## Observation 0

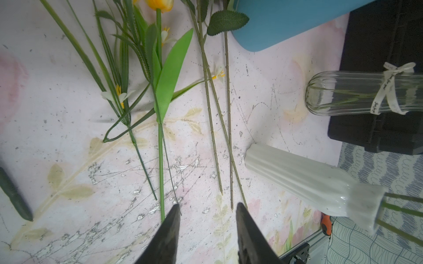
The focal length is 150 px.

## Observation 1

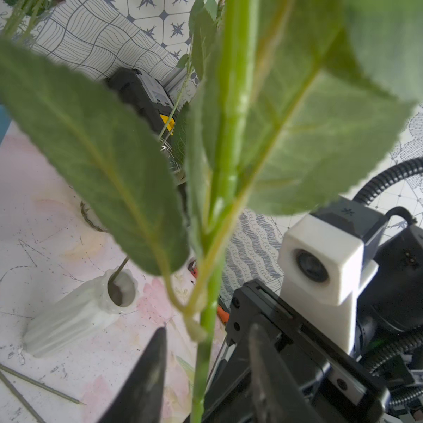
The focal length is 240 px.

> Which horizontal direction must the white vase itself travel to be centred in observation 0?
Left
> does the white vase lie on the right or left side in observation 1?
Left
